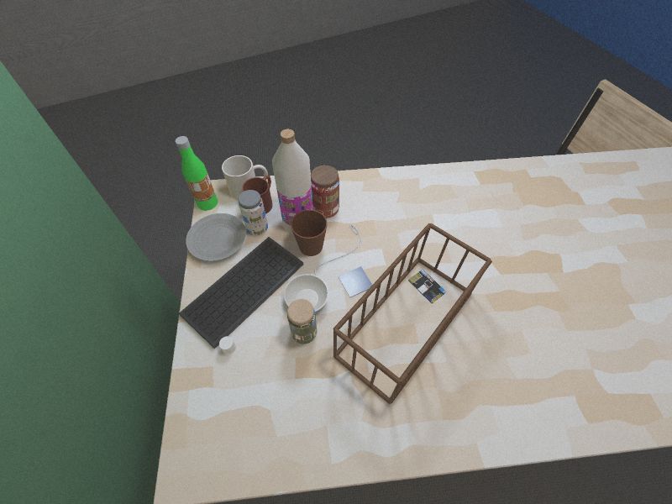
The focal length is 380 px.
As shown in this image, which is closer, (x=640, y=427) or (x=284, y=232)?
(x=640, y=427)

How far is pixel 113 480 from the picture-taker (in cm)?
113.8

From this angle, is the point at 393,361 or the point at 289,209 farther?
the point at 289,209

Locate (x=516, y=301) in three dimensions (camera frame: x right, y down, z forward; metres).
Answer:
(0.448, 0.124, 0.947)

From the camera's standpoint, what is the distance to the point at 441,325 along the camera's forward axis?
0.741 meters

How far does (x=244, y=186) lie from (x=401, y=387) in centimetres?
66.5

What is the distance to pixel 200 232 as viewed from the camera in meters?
1.054

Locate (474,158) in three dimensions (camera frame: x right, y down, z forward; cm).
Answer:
(90.0, -61.0, 248.1)

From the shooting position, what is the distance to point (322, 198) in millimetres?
1019

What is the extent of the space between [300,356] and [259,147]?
195.7cm

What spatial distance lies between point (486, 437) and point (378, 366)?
295 mm

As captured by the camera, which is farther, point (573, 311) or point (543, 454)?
point (573, 311)

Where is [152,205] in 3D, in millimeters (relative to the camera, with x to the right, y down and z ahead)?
(-1083, -275, 2246)

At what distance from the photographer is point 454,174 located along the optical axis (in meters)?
1.196

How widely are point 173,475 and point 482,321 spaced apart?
74.1 centimetres

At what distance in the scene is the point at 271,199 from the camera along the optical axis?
1.112m

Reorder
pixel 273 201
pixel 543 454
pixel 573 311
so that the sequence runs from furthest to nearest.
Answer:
pixel 273 201, pixel 573 311, pixel 543 454

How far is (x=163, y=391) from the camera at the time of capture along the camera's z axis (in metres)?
1.542

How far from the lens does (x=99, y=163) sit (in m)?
2.443

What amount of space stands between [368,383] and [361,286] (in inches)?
9.54

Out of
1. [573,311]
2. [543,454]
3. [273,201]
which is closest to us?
[543,454]

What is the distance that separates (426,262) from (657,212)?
0.726 meters

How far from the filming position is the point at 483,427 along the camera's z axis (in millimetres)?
785
